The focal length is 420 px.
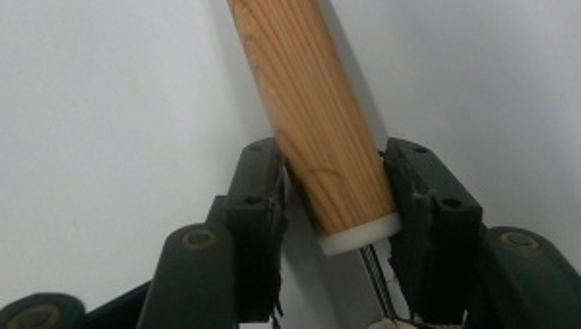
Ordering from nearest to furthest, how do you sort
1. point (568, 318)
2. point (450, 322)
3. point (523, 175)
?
point (568, 318) → point (450, 322) → point (523, 175)

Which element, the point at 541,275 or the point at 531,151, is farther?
the point at 531,151

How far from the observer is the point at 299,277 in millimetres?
113

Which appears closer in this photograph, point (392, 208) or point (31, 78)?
point (392, 208)

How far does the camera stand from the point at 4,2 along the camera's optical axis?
0.381 ft

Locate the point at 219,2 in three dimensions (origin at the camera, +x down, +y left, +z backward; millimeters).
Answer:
(-45, 20, -116)

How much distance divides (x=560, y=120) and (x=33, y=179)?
0.14 m

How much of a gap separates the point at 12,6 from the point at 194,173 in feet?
0.23

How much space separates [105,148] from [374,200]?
0.07 meters

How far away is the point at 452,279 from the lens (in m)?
0.07

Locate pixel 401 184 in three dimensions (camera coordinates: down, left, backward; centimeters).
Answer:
(0.4, -2.2, -8.4)

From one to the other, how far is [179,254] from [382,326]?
55mm

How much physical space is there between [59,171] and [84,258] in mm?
25

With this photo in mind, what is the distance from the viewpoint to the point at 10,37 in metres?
0.12

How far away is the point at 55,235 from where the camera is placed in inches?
4.49

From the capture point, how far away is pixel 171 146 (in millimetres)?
114

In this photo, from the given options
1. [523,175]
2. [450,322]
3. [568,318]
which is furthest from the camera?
[523,175]

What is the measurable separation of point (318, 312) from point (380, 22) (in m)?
0.08

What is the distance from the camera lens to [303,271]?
113 millimetres

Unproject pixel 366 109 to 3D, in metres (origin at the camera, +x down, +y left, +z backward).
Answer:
(-0.015, -0.021, -0.115)

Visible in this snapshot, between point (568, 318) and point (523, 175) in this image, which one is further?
point (523, 175)

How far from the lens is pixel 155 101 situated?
0.377 ft

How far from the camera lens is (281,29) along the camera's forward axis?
0.268 feet
